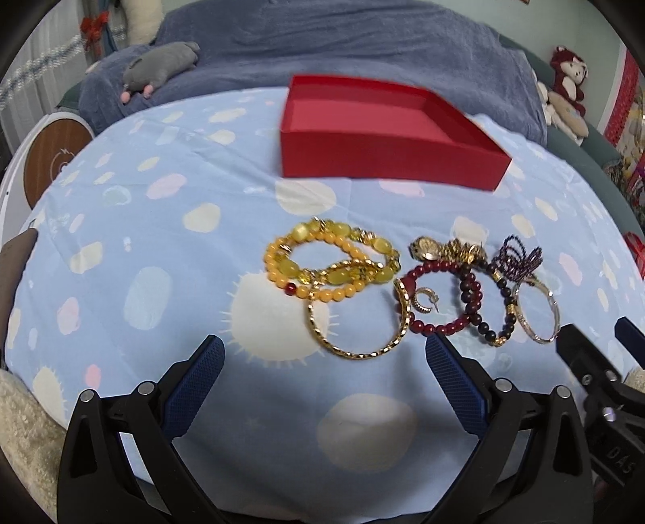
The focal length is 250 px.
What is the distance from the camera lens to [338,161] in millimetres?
202

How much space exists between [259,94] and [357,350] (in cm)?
47.0

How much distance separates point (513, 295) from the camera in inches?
6.03

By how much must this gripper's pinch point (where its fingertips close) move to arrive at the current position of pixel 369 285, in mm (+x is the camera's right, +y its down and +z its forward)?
(30, -20, 26)

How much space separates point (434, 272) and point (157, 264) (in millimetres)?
202

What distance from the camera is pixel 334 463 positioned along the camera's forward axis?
0.093 metres

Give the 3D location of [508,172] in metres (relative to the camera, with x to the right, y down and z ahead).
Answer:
(0.270, -0.130, 0.269)

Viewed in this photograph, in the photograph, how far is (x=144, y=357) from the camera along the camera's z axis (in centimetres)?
11.5

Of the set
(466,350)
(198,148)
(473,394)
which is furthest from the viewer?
(198,148)

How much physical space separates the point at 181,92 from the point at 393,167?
3.135 feet

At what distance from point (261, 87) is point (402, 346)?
91.6cm

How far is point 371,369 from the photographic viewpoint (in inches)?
4.85

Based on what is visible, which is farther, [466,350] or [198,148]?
[198,148]

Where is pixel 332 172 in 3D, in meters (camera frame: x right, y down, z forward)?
(0.009, -0.080, 0.212)

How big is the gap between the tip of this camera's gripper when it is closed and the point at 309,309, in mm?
15

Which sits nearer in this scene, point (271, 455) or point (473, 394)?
point (473, 394)

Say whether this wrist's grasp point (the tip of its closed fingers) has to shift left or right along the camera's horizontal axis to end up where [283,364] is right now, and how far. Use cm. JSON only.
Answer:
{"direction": "left", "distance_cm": 2.1}

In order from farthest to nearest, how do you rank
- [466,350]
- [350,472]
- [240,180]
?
1. [240,180]
2. [466,350]
3. [350,472]

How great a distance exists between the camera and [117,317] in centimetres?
12.7

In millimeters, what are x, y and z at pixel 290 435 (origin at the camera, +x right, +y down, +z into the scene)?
(-16, 86, 101)

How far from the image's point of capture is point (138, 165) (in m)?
0.240

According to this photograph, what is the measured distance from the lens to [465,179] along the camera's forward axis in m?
0.217

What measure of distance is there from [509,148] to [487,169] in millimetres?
254

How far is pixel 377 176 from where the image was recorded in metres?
0.217

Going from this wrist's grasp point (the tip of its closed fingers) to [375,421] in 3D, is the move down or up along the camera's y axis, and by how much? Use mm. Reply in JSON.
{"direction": "down", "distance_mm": 47}

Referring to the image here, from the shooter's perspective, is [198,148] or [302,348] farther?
[198,148]
